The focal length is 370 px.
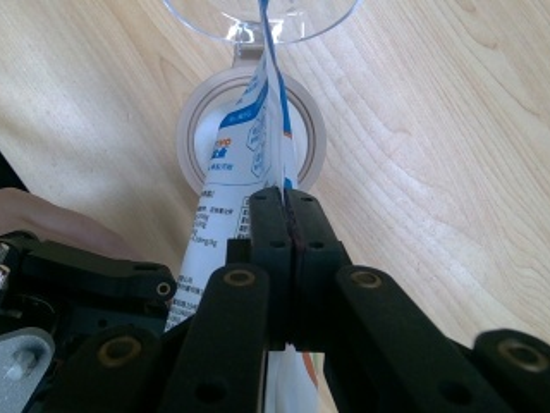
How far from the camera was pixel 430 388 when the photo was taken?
5.0cm

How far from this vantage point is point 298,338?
0.087 meters

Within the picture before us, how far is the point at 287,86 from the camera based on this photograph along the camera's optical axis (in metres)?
0.196

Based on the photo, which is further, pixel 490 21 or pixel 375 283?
pixel 490 21

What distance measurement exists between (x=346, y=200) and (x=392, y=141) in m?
0.059

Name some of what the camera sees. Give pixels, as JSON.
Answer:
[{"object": "pale round ring", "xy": [193, 129]}]

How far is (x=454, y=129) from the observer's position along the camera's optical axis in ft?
1.005

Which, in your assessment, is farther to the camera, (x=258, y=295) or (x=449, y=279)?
(x=449, y=279)

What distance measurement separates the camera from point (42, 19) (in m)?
0.262

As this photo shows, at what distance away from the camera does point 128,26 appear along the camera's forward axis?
270mm

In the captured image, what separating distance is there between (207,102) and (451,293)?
0.250m

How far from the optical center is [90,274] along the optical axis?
131mm

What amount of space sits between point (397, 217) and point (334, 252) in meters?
0.239

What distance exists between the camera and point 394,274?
1.010 ft

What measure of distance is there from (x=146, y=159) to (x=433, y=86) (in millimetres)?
230

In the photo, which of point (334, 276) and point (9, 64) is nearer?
point (334, 276)

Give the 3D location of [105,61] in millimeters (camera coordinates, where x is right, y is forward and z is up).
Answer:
(-126, 269, 108)

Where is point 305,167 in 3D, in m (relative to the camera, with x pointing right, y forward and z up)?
(0.016, 0.201, 0.021)
